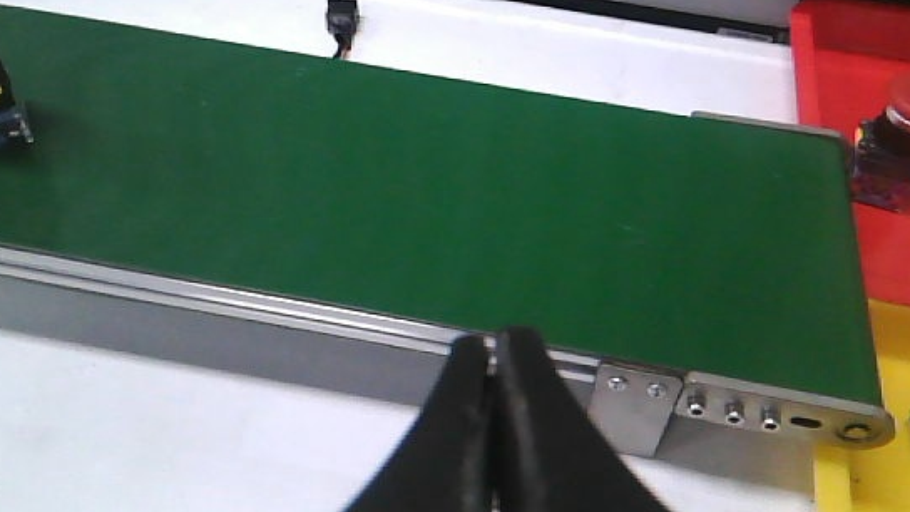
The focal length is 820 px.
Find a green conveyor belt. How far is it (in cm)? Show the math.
Position in the image: (658, 240)
Edges: (34, 125), (859, 272)
Apparent span = sqrt((859 - 34)**2 + (272 - 125)**2) = 838 px
Real span ~ 38.1 cm
Depth = focal length * real span / apparent span = 820 * 38.1 / 838 = 37.3 cm
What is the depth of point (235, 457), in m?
0.360
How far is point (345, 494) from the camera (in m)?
0.351
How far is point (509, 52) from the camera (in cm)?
55.9
